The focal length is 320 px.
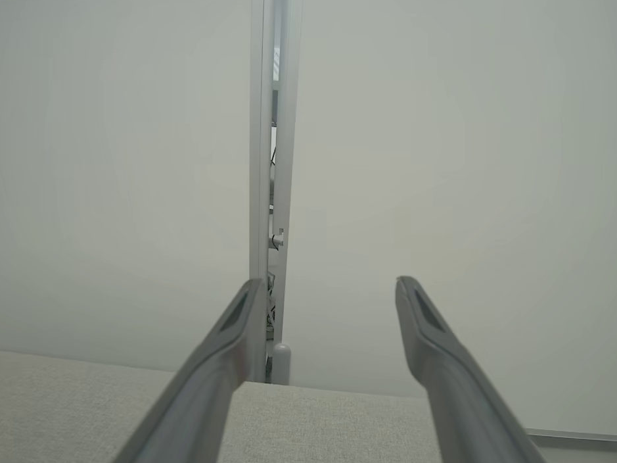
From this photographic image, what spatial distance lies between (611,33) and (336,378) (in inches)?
32.15

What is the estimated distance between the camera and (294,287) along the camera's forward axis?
2.189 feet

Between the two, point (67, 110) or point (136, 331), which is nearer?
point (67, 110)

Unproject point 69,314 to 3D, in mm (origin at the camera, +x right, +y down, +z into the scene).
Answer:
(-511, 178, 708)

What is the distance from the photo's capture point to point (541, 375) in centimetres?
66.1

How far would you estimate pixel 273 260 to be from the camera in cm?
65.6

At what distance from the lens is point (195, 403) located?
6.4 cm

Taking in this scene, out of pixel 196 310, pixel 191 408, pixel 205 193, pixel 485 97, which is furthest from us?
pixel 196 310

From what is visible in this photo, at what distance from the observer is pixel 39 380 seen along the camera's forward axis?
397mm

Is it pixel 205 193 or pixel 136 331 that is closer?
pixel 205 193

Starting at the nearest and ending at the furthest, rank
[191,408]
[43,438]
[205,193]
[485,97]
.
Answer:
[191,408] → [43,438] → [485,97] → [205,193]

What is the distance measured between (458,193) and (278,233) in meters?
0.344

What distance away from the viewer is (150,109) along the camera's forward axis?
582 mm

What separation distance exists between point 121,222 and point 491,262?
0.720m

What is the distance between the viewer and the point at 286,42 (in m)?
0.540

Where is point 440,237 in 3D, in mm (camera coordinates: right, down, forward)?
(251, 12, 604)

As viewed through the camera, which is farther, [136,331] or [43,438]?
[136,331]

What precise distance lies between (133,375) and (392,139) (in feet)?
1.740

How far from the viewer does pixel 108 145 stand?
23.75 inches

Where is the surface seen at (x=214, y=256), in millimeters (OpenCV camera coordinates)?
(-185, 49, 653)

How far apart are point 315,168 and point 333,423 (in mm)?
406

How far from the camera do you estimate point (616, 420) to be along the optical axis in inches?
26.60

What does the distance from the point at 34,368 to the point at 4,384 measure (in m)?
0.040
